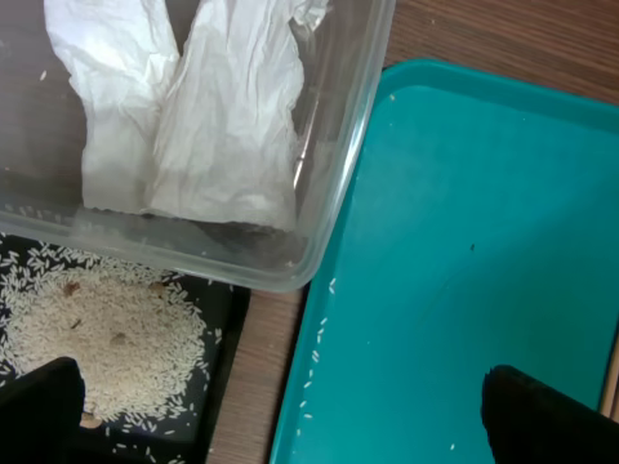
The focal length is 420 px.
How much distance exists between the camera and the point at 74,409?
89 mm

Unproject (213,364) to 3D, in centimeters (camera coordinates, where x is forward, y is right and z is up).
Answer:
(30.0, -7.0, -9.6)

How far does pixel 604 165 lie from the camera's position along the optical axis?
1.034ft

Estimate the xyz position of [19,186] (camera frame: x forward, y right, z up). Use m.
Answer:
(0.262, -0.190, 0.030)

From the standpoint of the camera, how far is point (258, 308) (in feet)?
0.991

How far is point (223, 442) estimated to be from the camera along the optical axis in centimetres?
31.2

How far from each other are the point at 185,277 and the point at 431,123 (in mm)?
203

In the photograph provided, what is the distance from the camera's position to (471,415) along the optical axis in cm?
33.0

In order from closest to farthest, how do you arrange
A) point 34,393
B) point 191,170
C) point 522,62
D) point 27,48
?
point 34,393
point 191,170
point 27,48
point 522,62

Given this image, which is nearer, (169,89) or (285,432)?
(169,89)

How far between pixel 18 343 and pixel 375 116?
11.58 inches

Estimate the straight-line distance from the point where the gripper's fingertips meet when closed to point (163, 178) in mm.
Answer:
166

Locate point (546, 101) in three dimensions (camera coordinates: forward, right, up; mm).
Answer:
(295, 162, 90)

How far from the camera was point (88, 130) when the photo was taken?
24.9cm

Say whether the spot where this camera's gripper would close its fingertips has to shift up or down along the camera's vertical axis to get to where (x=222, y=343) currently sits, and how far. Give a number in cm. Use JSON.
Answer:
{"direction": "down", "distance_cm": 4.7}

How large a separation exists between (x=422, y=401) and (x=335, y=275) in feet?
0.398

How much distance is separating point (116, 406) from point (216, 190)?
0.182 meters

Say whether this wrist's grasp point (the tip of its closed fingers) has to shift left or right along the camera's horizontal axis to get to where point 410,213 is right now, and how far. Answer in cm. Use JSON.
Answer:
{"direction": "right", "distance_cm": 7.8}

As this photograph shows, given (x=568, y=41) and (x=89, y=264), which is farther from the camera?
(x=568, y=41)

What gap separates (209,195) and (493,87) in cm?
20.4

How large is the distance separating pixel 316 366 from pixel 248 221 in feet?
0.431

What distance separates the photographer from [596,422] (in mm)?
69

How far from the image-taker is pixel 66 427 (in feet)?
0.281

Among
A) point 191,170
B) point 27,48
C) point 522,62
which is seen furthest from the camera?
point 522,62

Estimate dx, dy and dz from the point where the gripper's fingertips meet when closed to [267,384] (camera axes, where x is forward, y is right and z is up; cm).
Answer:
(21.5, -2.5, -8.0)

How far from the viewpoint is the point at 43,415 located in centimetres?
7.7

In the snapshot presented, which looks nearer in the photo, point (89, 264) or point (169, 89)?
point (169, 89)
